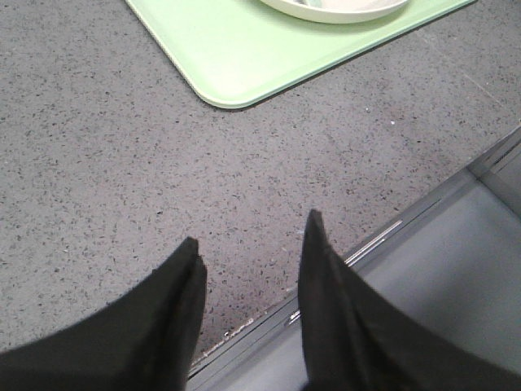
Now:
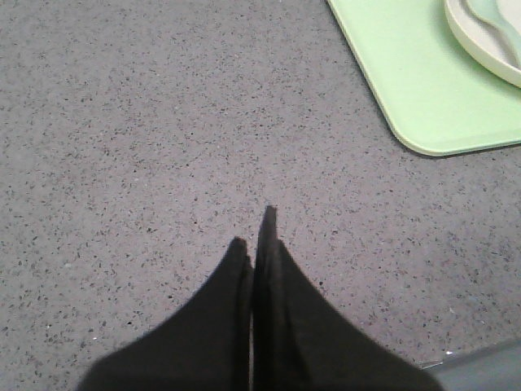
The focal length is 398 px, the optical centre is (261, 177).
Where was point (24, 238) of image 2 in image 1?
out of view
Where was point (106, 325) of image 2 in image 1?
out of view
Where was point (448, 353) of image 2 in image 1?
[287, 290]
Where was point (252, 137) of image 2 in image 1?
[46, 139]
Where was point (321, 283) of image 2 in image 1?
[153, 270]
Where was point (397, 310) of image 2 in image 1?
[234, 268]
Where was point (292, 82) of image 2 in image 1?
[81, 67]
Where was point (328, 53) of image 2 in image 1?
[116, 26]
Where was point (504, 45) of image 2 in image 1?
out of view
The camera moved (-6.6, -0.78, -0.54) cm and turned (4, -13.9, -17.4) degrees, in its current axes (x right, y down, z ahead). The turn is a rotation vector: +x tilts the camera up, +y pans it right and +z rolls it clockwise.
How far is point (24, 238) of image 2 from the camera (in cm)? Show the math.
Same point in image 1: out of view, so can't triangulate
Depth by eye ~ 28.2 cm
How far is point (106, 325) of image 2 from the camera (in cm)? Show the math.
Same point in image 1: out of view, so can't triangulate
Depth by eye ~ 25.4 cm
